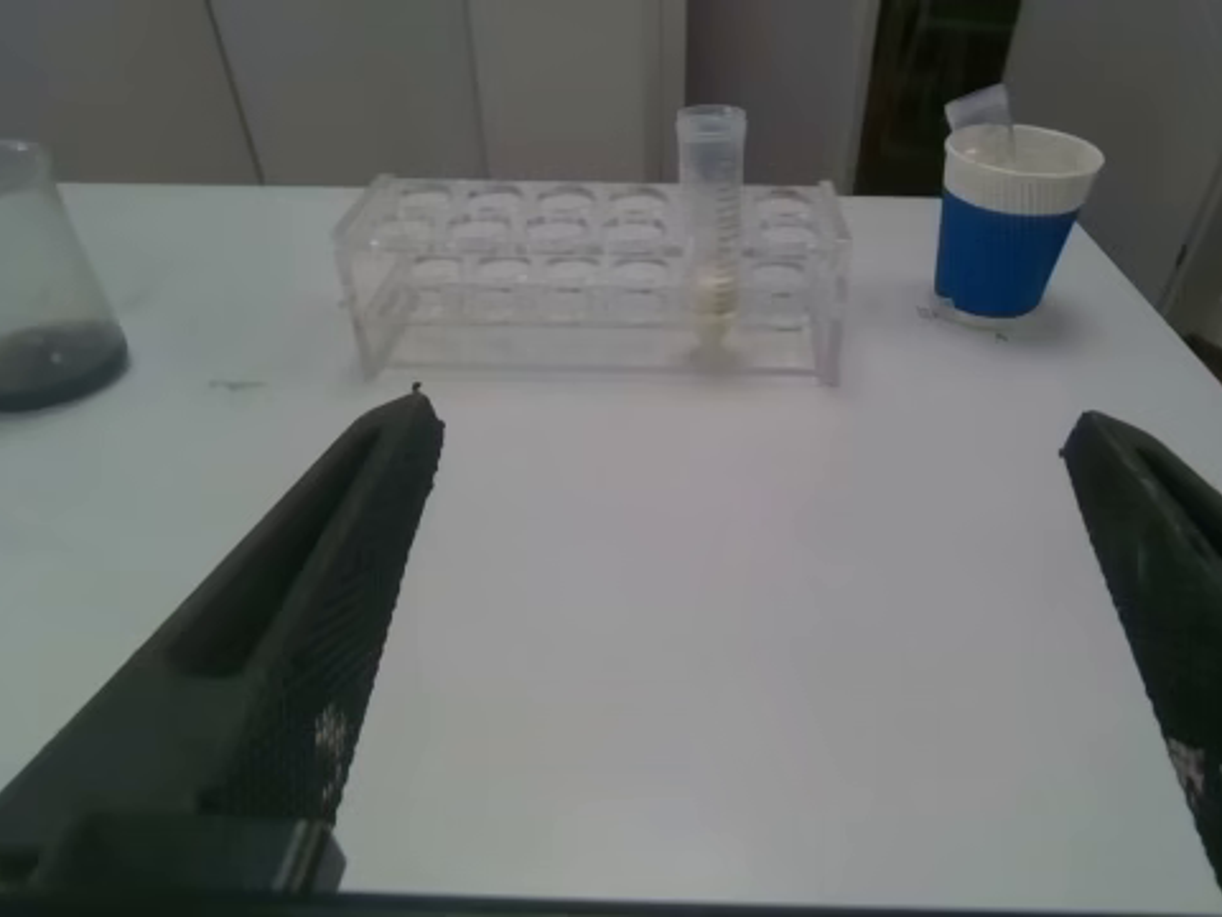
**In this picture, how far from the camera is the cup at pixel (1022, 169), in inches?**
17.1 inches.

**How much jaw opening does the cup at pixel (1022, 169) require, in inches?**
2.4 inches.

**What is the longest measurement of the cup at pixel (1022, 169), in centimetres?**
10.2 centimetres.

